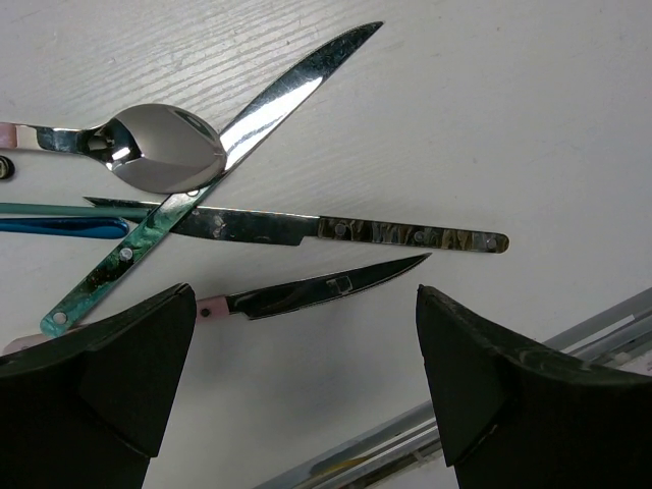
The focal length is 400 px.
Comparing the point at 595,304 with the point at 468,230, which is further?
the point at 595,304

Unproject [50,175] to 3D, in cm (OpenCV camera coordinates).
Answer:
(-13.2, -3.6, 19.5)

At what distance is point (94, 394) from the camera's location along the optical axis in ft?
0.275

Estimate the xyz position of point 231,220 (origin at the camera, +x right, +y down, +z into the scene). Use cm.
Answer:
(-4.6, -1.5, 21.4)

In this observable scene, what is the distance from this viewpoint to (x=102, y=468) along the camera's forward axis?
8.8 cm

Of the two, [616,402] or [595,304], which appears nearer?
[616,402]

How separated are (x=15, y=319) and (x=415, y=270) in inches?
8.64

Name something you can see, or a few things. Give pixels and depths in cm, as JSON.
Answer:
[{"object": "dark knife", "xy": [336, 226], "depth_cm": 22.0}, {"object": "spoon", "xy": [168, 151], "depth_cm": 17.9}, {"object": "green handle", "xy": [255, 102], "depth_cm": 20.5}, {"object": "pink handle", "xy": [213, 307], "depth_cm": 21.9}]

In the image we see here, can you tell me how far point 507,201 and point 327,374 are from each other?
5.97 inches

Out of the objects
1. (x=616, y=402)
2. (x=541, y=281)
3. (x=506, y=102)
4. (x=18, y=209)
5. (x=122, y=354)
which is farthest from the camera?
(x=541, y=281)

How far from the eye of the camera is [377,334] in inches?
9.60

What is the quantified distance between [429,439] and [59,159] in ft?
0.899

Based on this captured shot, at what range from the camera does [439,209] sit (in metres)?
0.234

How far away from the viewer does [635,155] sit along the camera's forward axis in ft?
0.818

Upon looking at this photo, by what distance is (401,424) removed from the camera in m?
0.260

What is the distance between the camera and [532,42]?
0.223 m

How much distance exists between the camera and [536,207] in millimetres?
245

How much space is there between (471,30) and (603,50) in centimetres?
8.5
